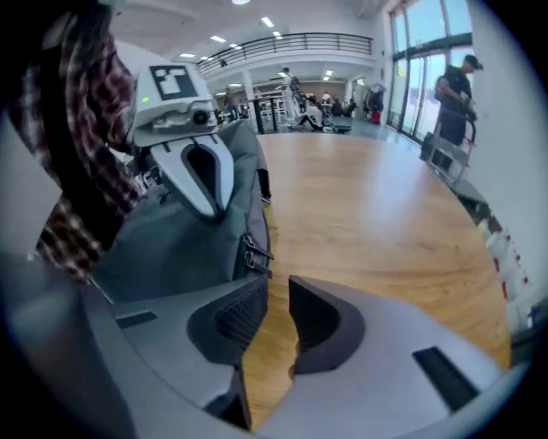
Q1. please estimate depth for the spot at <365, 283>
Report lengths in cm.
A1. Looks like 13.7 cm.

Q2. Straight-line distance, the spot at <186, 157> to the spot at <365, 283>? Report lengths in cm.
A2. About 26.4 cm apart.

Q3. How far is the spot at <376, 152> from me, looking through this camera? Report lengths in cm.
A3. I'd estimate 42.5 cm.

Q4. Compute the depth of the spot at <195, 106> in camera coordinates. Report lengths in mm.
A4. It's 110 mm away.

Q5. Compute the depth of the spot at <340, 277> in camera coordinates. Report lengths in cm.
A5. 14.7 cm from the camera.

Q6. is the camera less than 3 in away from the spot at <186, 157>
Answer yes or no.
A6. No

